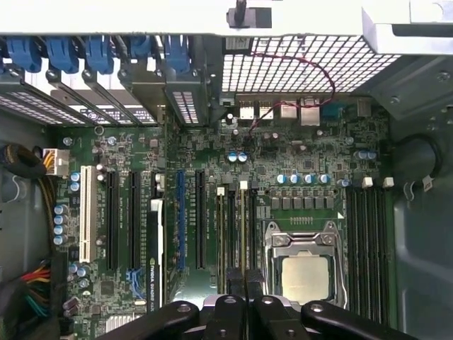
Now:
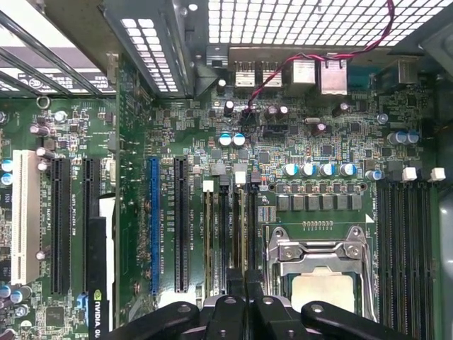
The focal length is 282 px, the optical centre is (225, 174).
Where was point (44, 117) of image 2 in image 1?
[100, 141]
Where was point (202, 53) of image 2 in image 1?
[216, 97]
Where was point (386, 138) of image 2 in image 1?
[353, 155]
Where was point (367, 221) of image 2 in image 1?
[339, 217]
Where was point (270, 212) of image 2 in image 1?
[265, 210]
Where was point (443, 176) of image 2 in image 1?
[392, 183]
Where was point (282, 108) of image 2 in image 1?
[274, 134]
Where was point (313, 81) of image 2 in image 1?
[295, 117]
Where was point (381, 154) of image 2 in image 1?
[349, 167]
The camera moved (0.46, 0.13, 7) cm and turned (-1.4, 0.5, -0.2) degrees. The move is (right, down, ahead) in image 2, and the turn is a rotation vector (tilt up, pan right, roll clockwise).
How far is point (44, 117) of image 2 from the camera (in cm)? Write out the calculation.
Same point in image 1: (100, 141)
Lens distortion: small
Without the rotation = (100, 141) rotated by (1.4, -0.5, 0.2) degrees = (97, 133)
Shift in x = 97 - 44 = 53 px
Pixels from centre = 97 - 225 = -128 px
Depth = (focal length · move right - pixels from centre · move ahead) / shift = (282 · 0.46 - (-128) · 7) / 53 = (129.72 - (-896)) / 53 = 1025.72 / 53 = 19.4 cm
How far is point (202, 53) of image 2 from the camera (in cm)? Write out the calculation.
Same point in image 1: (216, 97)
Lens distortion: small
Without the rotation = (216, 97) rotated by (1.4, -0.5, 0.2) degrees = (214, 89)
Shift in y = 89 - 53 = 36 px
Pixels from centre = 89 - 174 = -85 px
Depth = (focal length · move down - pixels from centre · move ahead) / shift = (282 · 0.13 - (-85) · 7) / 36 = (36.66 - (-595)) / 36 = 631.66 / 36 = 17.5 cm
